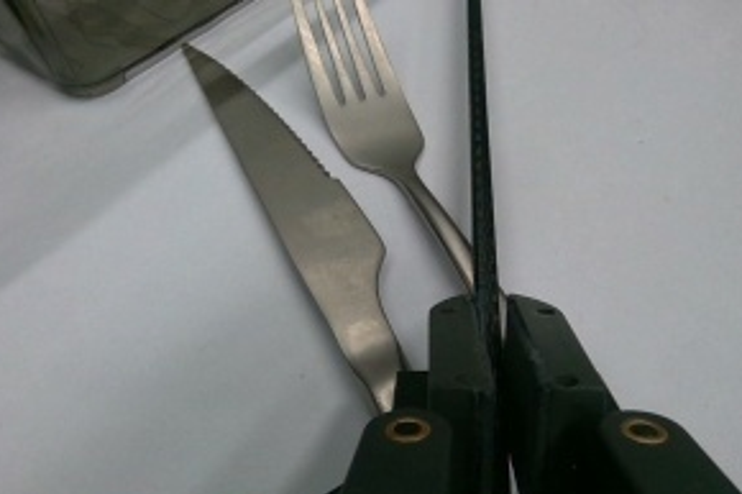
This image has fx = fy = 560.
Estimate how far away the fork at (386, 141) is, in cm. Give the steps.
Real span ≈ 2.2 cm
Opposite edges: (347, 158), (418, 129)
Span in pixels = √((418 - 347)² + (158 - 129)²) = 77 px
Depth = focal length · real span / span in pixels = 560 · 2.2 / 77 = 16.0 cm
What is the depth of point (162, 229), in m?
0.134
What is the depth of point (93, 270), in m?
0.126
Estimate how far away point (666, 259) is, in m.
0.142
